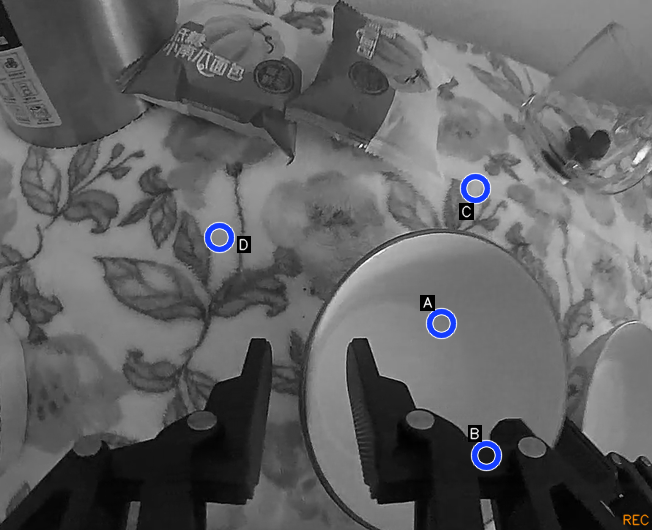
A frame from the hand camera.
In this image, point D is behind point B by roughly 0.10 metres.
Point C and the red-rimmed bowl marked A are 0.09 metres apart.
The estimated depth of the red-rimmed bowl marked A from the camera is 0.17 metres.
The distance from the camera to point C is 0.21 metres.
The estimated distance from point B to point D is 0.14 metres.
